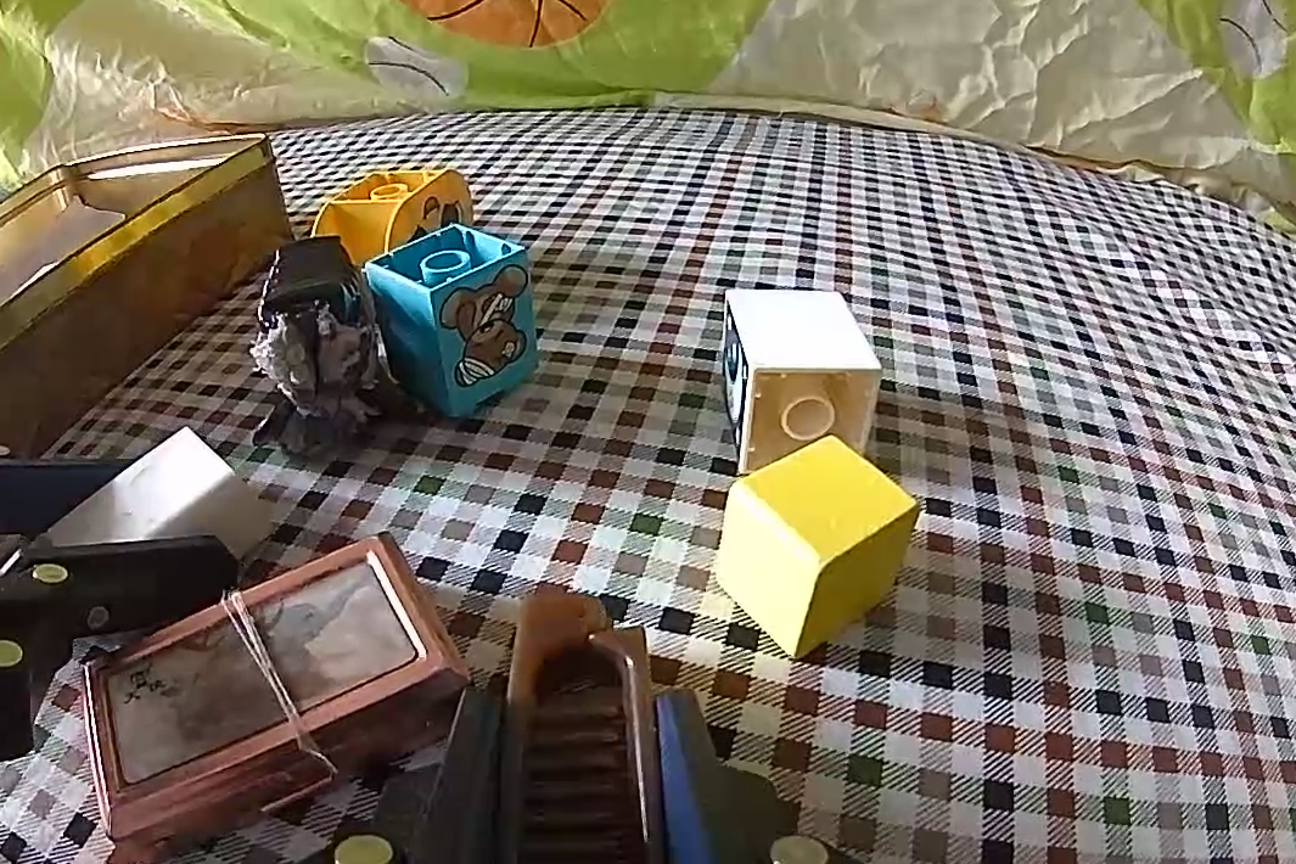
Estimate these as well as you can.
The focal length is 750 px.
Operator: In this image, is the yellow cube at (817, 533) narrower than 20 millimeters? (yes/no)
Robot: No
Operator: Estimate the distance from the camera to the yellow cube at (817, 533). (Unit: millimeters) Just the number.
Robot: 125
